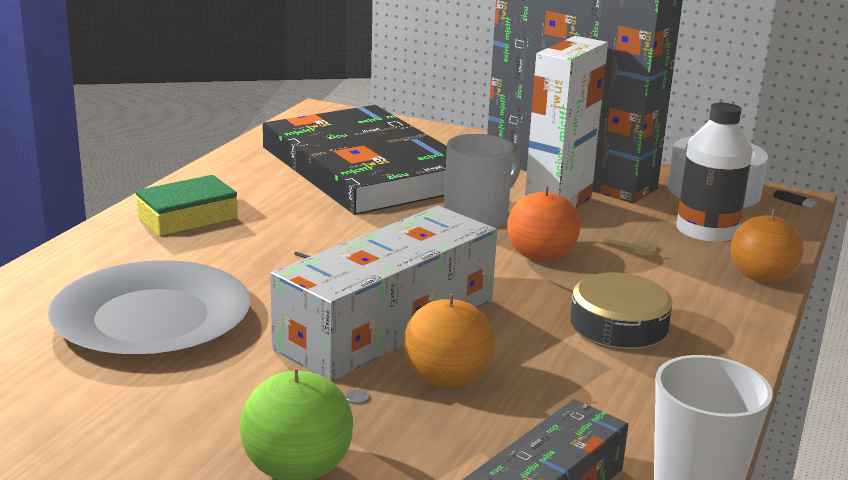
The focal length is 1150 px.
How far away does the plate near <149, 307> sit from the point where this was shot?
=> Approximately 100.1 cm
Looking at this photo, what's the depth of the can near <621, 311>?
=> Approximately 96.1 cm
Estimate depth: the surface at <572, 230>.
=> Approximately 109.4 cm
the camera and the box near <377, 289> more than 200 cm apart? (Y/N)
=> N
